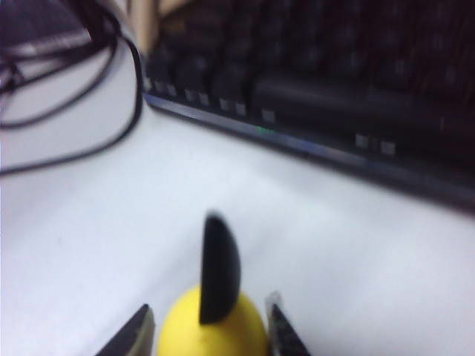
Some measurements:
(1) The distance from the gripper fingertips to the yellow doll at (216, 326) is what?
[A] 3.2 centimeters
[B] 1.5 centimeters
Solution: [B]
